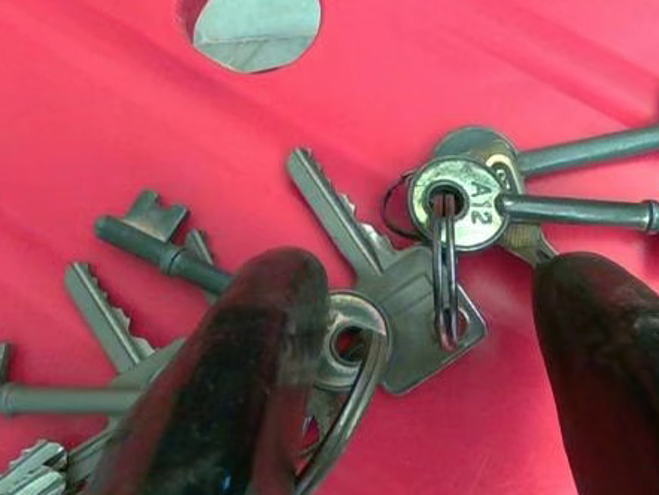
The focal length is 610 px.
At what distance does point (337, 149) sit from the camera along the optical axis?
0.413 feet

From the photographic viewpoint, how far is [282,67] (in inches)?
5.18

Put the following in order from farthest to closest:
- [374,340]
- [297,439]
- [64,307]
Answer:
[64,307] → [374,340] → [297,439]

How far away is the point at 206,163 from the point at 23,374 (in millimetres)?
56

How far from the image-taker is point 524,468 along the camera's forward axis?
0.10 meters

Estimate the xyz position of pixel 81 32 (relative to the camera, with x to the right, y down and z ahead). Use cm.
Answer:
(-5.6, -4.9, 14.2)

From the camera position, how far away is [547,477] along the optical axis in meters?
0.10

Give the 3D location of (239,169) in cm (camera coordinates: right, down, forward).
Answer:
(-1.9, -1.7, 12.9)

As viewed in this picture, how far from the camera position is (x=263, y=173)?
0.13 m

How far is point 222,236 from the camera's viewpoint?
12.7 cm

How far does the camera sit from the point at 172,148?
0.13m

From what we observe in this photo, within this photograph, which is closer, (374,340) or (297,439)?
(297,439)

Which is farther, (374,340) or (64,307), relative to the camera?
(64,307)

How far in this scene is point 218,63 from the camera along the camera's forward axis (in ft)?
0.45

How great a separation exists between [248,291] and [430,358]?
43mm

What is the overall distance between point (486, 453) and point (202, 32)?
109 millimetres

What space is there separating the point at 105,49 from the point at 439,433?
0.11 metres

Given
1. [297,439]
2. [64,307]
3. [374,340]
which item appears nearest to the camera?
[297,439]

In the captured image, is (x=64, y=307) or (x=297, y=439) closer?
(x=297, y=439)

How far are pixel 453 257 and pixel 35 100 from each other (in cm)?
10.0

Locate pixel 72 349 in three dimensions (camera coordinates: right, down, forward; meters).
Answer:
(-0.051, 0.020, 0.124)

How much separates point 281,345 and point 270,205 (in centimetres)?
5.9

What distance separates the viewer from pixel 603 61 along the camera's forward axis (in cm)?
11.8
